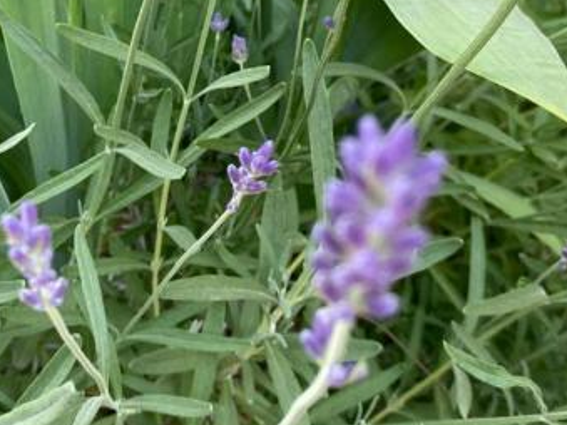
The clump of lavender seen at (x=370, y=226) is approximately 1.8cm in width.
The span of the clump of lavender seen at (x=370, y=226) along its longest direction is 4.4cm.
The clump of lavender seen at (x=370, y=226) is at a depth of 25.2cm.
